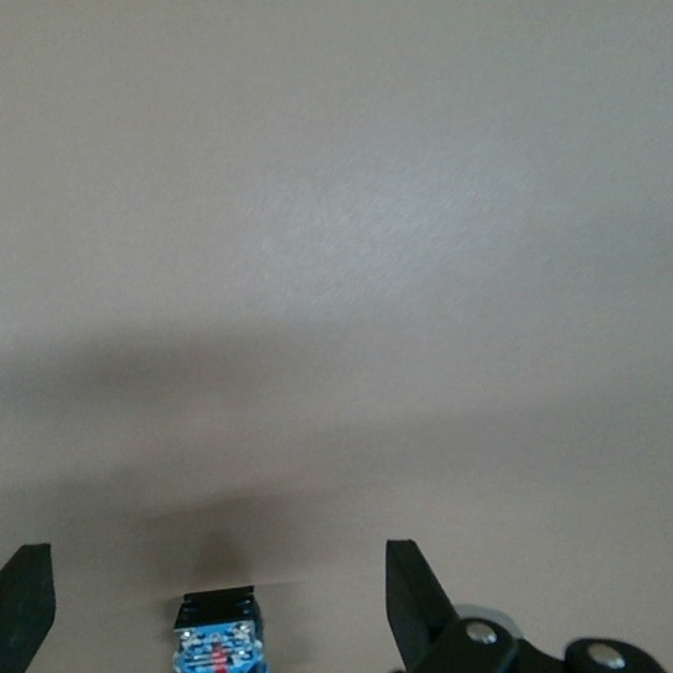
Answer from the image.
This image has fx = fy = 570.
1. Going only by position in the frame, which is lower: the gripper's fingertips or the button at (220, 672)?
The button at (220, 672) is lower in the frame.
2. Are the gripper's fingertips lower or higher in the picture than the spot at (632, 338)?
In the picture, the gripper's fingertips appear lower than the spot at (632, 338).
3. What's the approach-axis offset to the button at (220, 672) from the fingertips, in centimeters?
Around 5cm forward.
